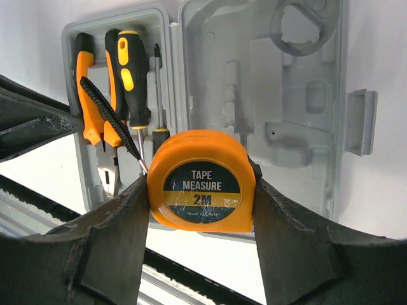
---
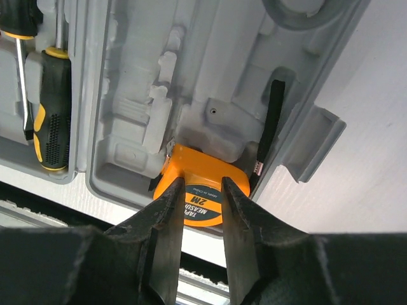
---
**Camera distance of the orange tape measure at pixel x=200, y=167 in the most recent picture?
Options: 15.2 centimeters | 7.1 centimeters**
15.2 centimeters

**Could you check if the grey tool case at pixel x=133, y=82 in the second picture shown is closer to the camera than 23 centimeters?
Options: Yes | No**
Yes

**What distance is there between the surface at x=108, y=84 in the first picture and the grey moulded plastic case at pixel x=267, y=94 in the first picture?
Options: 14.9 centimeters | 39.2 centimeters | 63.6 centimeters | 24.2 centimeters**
14.9 centimeters

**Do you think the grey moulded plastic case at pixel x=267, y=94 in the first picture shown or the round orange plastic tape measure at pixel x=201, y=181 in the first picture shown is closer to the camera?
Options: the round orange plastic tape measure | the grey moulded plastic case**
the round orange plastic tape measure

